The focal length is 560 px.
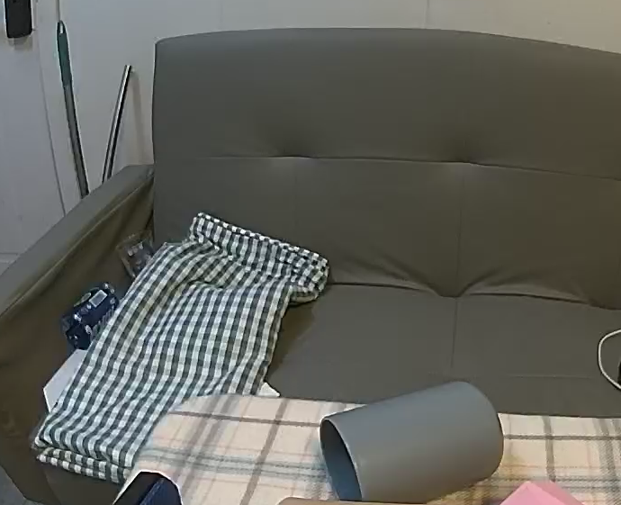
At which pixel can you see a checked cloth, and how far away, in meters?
[184, 337], 0.785 meters

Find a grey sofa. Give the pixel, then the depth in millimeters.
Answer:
[454,211], 920 millimeters

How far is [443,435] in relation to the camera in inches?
12.13

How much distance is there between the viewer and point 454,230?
3.040 feet

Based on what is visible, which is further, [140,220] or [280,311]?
[140,220]

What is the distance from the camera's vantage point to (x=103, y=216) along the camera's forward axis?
0.96 meters

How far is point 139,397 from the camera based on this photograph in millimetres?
714

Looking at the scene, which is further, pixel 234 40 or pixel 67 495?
pixel 234 40

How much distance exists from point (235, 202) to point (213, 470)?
69.5 centimetres

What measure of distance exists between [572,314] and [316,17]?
0.71 metres

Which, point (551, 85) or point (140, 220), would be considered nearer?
point (551, 85)

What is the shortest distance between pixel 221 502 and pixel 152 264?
0.61 m

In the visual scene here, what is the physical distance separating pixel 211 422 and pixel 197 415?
15mm

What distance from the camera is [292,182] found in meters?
0.98

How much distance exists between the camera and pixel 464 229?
0.92m

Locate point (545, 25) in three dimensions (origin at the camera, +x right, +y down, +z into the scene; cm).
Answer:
(40.2, -42.2, 87.5)

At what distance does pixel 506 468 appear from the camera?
349 millimetres

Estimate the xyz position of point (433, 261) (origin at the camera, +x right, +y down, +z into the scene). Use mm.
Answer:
(213, 15, 950)

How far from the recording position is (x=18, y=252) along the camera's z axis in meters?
1.40

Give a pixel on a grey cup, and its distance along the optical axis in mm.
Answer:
(414,442), 303 mm
